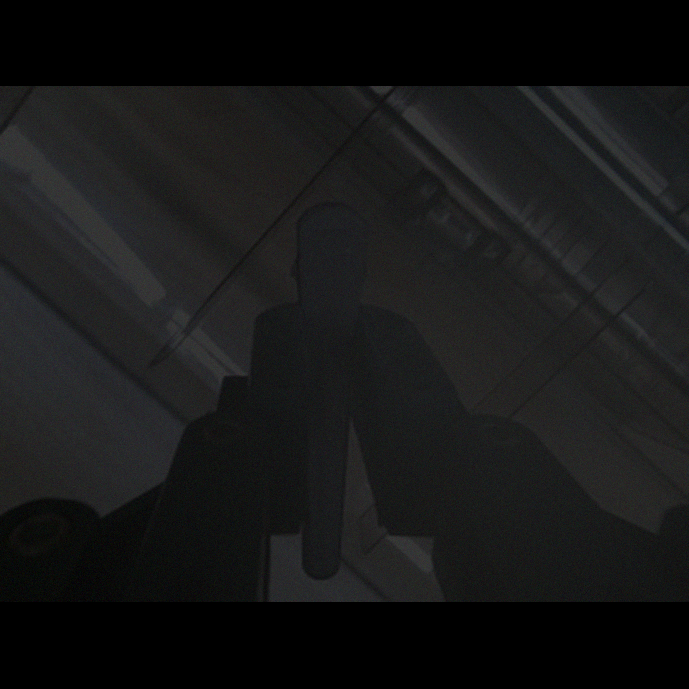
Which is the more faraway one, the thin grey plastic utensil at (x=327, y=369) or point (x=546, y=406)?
Point (x=546, y=406)
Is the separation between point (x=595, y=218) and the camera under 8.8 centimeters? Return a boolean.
False
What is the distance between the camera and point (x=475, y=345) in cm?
21.7 centimeters
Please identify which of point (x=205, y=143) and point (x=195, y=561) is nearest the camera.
Point (x=195, y=561)
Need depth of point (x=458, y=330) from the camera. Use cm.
21.6 centimeters
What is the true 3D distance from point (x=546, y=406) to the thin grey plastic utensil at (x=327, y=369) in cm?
15.2 centimeters
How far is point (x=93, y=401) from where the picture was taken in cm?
20.6 centimeters
